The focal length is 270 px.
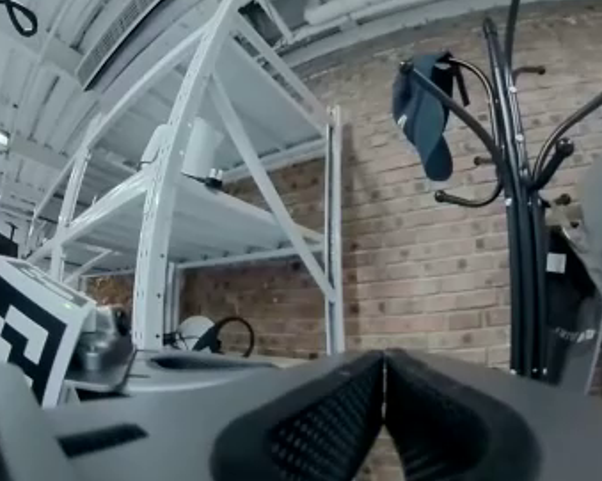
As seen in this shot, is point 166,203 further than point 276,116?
No

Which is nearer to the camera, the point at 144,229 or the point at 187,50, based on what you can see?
the point at 144,229

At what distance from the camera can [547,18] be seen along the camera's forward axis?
0.605 m

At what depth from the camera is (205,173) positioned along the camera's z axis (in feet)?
2.387

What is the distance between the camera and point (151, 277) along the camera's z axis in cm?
41.4

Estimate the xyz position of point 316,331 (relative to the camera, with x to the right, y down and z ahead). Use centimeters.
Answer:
(4.9, 33.0, 97.7)

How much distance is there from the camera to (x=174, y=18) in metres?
1.191

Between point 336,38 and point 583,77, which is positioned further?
point 336,38

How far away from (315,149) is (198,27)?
0.967 m

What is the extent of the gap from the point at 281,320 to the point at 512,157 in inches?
38.28

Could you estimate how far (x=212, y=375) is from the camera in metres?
0.168

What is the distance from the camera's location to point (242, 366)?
0.202 meters

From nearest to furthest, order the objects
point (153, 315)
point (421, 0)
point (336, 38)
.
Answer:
point (153, 315) < point (421, 0) < point (336, 38)

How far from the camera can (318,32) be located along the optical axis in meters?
1.101

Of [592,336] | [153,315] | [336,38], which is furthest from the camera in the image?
[336,38]

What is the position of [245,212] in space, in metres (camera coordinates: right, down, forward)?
(-0.128, -0.064, 0.641)

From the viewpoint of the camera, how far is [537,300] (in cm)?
26.5

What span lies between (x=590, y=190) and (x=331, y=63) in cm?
129.5

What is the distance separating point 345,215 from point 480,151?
547 mm

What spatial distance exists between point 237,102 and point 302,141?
0.321 m

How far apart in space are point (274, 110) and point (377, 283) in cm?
68.7

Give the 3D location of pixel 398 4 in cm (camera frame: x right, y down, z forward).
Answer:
(35.3, -103.0, 85.5)

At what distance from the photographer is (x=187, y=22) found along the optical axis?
116.0 cm
